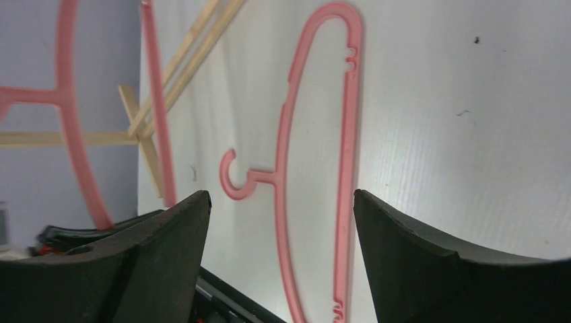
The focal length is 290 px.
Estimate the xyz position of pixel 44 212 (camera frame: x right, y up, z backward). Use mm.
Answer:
(-494, -103, -594)

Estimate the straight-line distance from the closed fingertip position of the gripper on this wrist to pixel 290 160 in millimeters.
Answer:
230

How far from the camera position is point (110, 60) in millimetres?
627

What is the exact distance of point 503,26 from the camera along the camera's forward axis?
23.6cm

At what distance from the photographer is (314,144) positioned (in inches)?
13.96

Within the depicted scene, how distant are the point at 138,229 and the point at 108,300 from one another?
1.27 inches

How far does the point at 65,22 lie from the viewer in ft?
1.827

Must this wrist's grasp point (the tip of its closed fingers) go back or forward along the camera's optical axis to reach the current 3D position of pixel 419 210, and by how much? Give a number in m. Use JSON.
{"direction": "forward", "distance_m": 0.136}

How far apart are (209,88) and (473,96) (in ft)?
1.198

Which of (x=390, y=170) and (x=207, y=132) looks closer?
(x=390, y=170)

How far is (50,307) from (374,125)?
296 millimetres

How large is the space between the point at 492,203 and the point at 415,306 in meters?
0.220

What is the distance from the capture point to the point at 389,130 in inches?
11.72

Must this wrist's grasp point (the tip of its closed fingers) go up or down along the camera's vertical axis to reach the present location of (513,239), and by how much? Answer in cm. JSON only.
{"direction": "down", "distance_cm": 4.7}

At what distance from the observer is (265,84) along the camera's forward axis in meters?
0.395

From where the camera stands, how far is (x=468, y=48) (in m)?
0.251

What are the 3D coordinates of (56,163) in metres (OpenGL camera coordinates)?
(-0.467, -0.003, -0.592)

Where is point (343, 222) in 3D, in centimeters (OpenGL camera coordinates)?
(6.8, -6.9, -33.3)

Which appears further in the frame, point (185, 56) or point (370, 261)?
point (185, 56)

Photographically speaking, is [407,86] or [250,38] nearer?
[407,86]

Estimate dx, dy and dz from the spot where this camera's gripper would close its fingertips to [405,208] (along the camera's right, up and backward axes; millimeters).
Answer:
(124, -30, -144)

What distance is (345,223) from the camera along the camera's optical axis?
331mm

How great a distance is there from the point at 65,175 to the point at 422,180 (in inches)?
26.79

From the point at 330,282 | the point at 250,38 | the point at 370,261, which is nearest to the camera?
the point at 370,261

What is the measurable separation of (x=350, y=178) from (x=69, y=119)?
0.585 metres

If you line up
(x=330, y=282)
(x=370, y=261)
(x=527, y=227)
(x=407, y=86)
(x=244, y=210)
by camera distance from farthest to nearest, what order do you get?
(x=244, y=210)
(x=330, y=282)
(x=407, y=86)
(x=527, y=227)
(x=370, y=261)

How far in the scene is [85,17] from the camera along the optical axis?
1.897 ft
